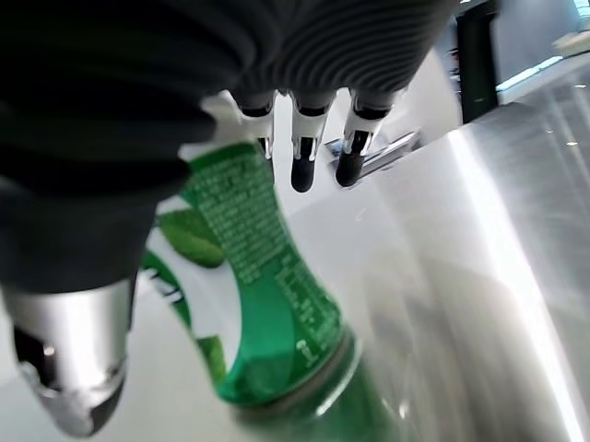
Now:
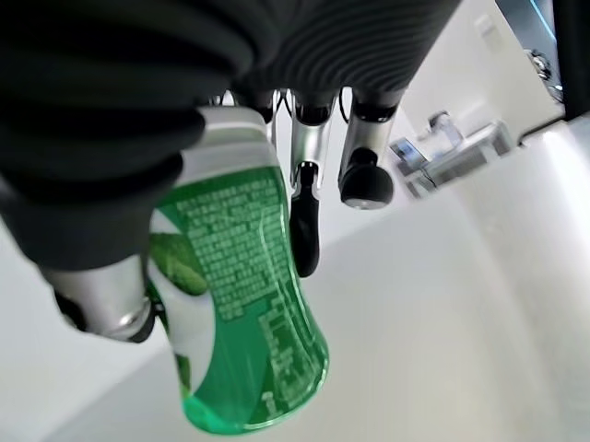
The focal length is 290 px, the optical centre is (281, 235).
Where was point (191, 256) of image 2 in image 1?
moved
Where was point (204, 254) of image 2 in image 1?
moved
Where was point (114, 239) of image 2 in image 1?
on the gripper
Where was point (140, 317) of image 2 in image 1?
on the gripper
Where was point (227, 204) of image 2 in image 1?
moved
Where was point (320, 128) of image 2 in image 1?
moved
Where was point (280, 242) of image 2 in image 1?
moved
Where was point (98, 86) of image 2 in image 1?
on the gripper
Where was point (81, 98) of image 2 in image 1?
on the gripper
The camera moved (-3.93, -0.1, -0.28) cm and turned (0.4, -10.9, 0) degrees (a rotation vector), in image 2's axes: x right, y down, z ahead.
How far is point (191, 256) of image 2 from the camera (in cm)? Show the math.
Same point in image 1: it moved, so can't triangulate
Depth: about 8.7 cm
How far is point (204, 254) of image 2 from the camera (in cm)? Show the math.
Same point in image 1: it moved, so can't triangulate
Depth: about 8.7 cm
